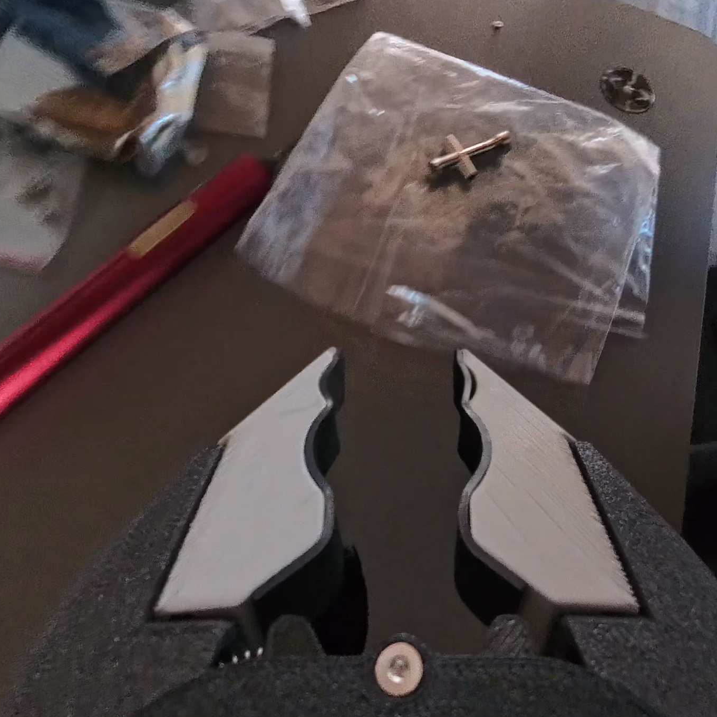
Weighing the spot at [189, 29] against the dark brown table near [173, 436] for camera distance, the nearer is the dark brown table near [173, 436].
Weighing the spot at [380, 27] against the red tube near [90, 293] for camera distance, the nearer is the red tube near [90, 293].
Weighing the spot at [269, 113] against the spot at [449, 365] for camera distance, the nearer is the spot at [449, 365].
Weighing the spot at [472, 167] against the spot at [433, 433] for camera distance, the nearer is the spot at [433, 433].
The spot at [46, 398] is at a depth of 0.180 m.
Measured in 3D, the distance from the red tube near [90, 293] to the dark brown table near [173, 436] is 0.062 m.
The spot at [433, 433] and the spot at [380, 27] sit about 0.236 m from each other.
